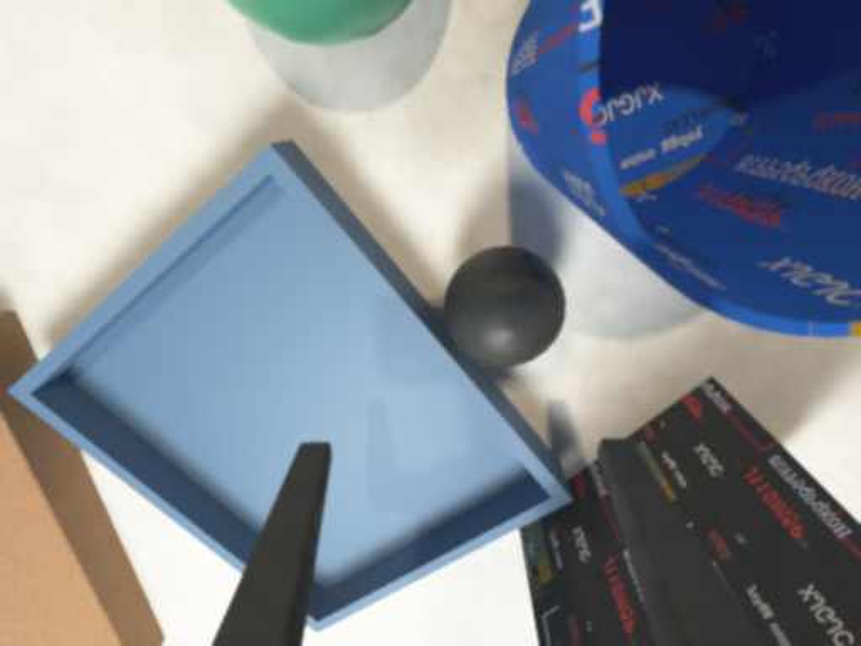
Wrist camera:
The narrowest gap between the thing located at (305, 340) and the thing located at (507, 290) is 0.5 cm.
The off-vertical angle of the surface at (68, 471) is 0 deg.
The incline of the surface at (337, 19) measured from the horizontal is 65 deg.
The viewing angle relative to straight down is 24 deg.
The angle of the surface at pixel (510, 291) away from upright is 55 deg.
